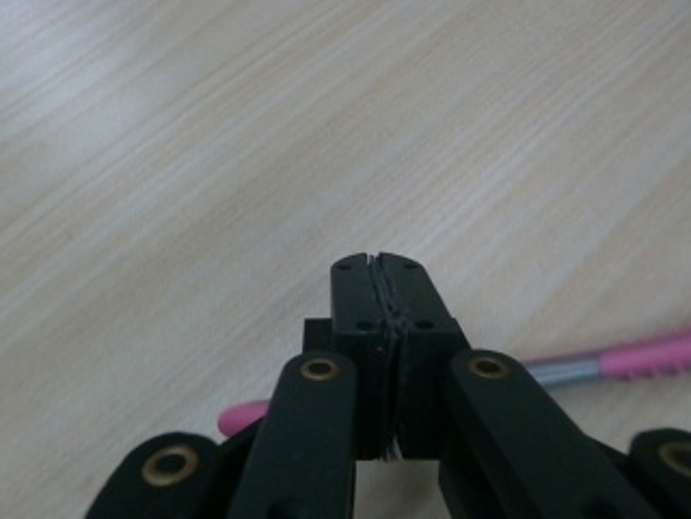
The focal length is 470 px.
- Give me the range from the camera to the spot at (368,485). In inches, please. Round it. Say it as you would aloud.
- four inches
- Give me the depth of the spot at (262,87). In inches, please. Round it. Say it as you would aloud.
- six inches
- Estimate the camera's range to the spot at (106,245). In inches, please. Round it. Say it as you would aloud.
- five inches
